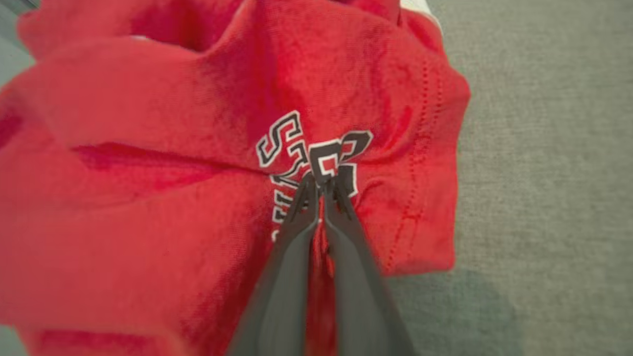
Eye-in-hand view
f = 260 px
Give me the depth of point (550, 41). Give it in inches. A rough figure will do. 4 inches
In the actual world, point (533, 11) is how far from point (475, 4)? Give it in inches. A rough figure will do. 1 inch
How far is point (574, 22) from where the picture was taken? Give it in inches. A rough figure will do. 4 inches
distance camera point (519, 20)
Give it in inches. A rough figure will do. 5 inches
